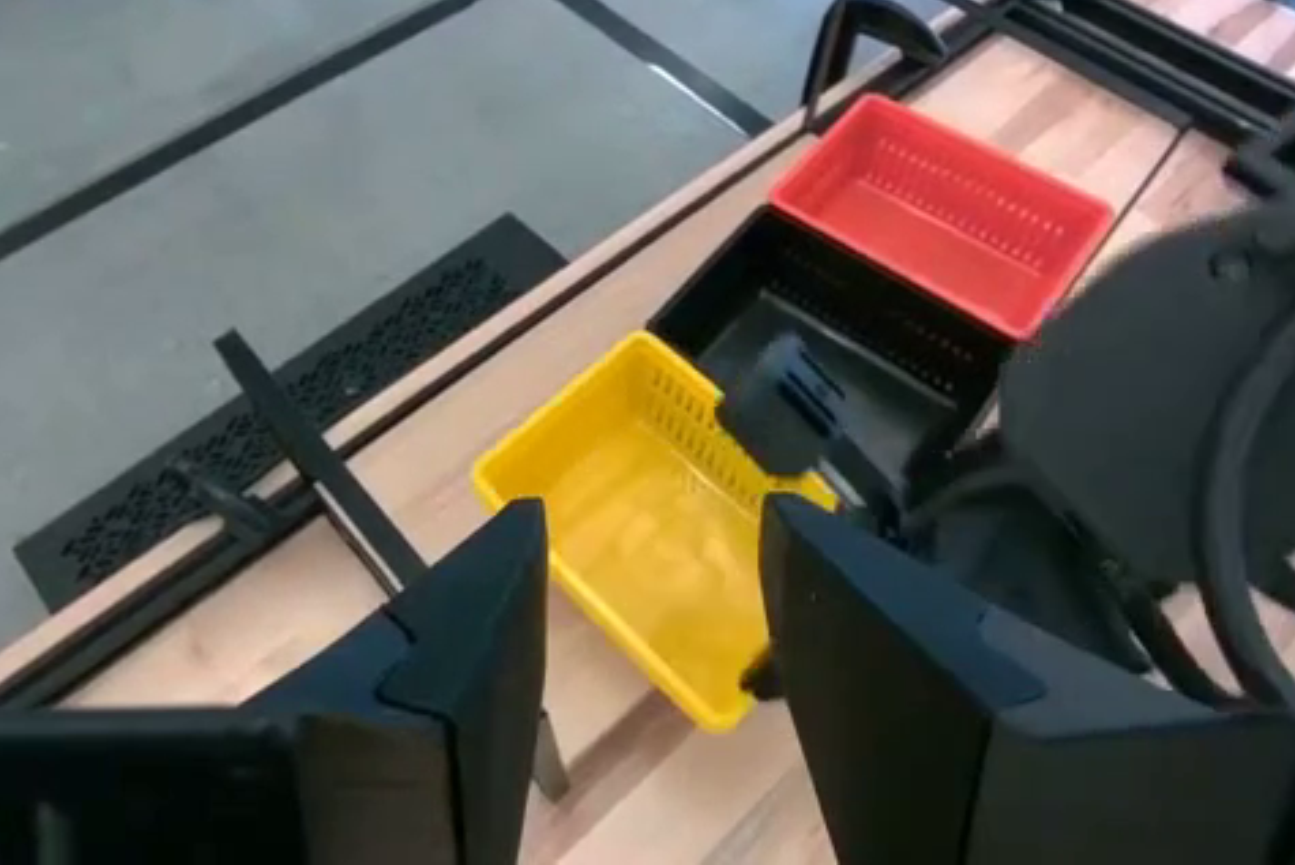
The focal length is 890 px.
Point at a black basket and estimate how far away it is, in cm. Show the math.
Location: (909, 356)
Endpoints: (699, 273), (972, 422)
Size in the image = √((972 − 699)² + (422 − 273)²) = 311 px
True size ≈ 16.9 cm
Depth = focal length × true size / size in the image = 890 × 16.9 / 311 = 48.4 cm
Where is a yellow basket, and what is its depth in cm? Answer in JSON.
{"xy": [650, 484], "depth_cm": 47.2}
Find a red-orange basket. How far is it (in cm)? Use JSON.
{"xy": [909, 192], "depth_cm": 53.9}
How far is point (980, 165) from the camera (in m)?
0.505
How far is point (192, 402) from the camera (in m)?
1.556
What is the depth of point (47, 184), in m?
1.854
